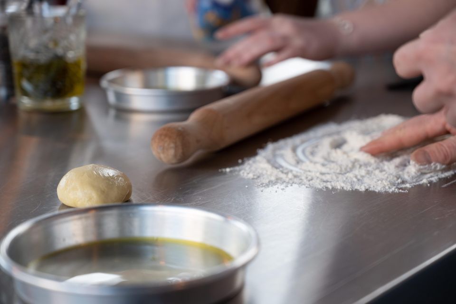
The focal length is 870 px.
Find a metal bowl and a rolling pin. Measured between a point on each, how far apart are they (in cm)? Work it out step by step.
Metal bowl: pixel (164, 88), depth ≈ 109.8 cm
Rolling pin: pixel (247, 113), depth ≈ 90.2 cm
Gap across the image ≈ 10.8 cm
Depth gap = 109.8 - 90.2 = 19.6 cm
Straight-line distance = √(gap across the image² + depth gap²) = √(10.8² + 19.6²) = 22.4 cm
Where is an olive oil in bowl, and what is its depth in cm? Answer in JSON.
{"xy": [132, 261], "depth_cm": 63.7}
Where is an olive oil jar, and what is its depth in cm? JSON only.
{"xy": [48, 60], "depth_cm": 96.7}
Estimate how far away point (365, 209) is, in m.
0.737
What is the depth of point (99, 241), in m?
0.659
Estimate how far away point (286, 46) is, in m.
1.141
